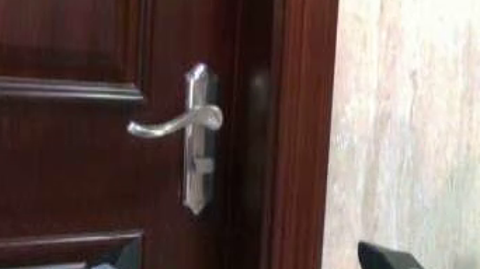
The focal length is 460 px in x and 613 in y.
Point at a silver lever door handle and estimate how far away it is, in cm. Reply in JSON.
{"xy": [204, 116], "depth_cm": 55.8}
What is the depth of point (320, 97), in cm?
53.6
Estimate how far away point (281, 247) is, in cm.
53.4
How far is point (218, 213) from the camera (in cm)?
61.2
